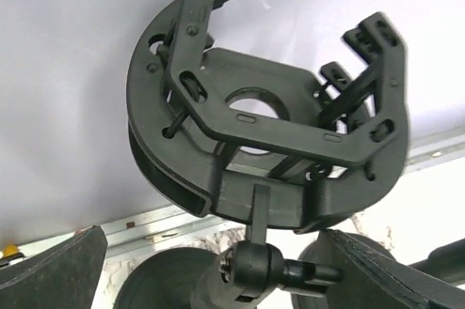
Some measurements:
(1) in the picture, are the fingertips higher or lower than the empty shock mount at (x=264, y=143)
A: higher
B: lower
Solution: B
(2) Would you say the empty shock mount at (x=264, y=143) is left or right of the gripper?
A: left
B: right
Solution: B
